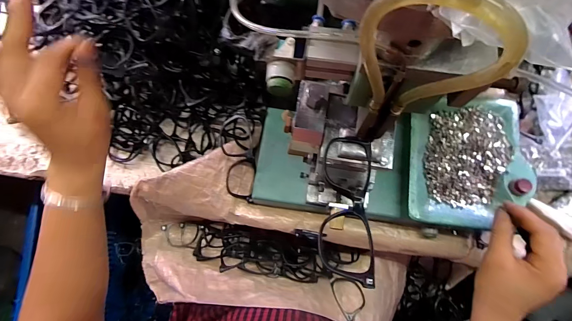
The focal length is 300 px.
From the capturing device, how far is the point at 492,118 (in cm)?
43.4

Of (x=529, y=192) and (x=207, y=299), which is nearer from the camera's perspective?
(x=529, y=192)

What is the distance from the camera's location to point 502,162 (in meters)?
0.414

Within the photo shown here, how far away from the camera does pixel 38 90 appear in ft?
0.828

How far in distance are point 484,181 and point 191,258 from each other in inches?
19.35

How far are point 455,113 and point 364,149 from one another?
0.224 m

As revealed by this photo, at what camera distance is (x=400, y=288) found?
58.3cm

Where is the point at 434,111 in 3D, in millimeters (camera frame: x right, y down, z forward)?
(216, -72, 444)

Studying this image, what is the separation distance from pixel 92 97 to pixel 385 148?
28.4 centimetres

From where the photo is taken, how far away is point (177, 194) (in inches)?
17.85

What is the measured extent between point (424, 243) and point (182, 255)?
0.417 meters

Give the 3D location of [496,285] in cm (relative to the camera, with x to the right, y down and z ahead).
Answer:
(23.0, 13.7, 33.3)

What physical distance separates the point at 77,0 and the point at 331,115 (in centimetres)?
35.5

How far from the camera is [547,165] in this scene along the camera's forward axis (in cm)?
45.5

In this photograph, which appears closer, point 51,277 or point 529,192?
point 51,277

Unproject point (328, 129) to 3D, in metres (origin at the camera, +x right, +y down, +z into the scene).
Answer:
(0.044, -0.032, 0.316)

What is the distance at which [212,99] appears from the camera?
1.613ft

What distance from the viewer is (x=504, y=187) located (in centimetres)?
40.4

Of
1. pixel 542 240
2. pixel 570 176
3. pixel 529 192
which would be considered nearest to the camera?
pixel 542 240

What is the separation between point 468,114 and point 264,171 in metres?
0.304

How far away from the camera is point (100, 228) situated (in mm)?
348

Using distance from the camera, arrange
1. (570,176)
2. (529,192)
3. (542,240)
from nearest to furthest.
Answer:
(542,240) < (529,192) < (570,176)

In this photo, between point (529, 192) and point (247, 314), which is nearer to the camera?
point (529, 192)
